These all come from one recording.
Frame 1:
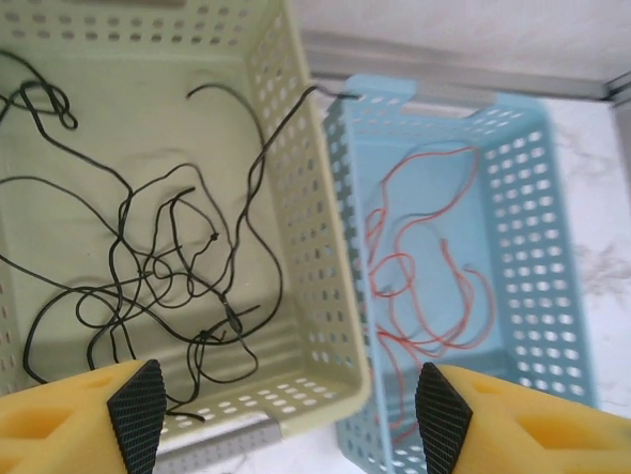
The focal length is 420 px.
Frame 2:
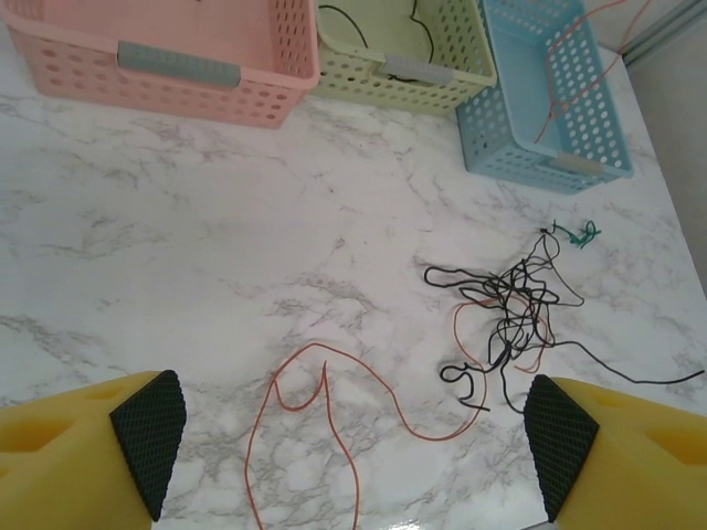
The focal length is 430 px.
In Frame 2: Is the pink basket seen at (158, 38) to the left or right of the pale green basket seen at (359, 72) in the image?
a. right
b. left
b
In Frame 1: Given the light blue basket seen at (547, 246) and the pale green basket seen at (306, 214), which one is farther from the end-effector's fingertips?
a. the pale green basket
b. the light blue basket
b
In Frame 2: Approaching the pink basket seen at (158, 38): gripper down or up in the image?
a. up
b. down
a
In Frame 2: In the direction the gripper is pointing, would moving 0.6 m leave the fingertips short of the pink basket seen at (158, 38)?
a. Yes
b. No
b
